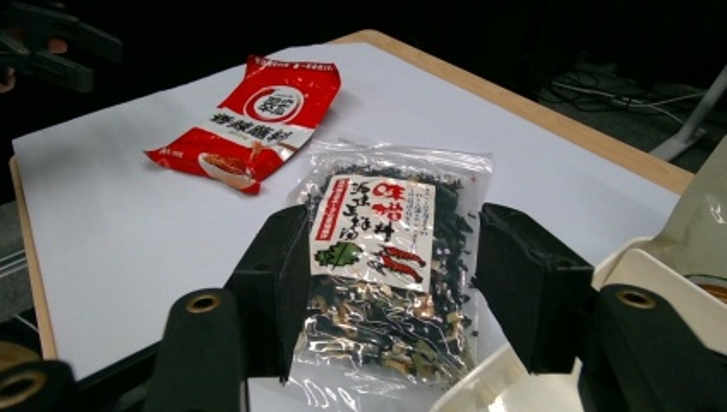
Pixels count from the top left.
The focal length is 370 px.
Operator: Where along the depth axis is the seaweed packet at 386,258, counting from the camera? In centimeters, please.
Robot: ~28.5 cm.
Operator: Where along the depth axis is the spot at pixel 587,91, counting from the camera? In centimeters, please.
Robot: ~175.3 cm.
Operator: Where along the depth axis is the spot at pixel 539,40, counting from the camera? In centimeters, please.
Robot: ~148.1 cm.
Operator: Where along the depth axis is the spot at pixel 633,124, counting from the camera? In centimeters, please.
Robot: ~157.7 cm.
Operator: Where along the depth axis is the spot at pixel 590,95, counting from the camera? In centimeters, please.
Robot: ~174.3 cm.
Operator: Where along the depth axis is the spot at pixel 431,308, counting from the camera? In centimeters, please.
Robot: ~26.0 cm.
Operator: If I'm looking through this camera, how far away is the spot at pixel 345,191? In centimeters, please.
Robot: ~34.4 cm.
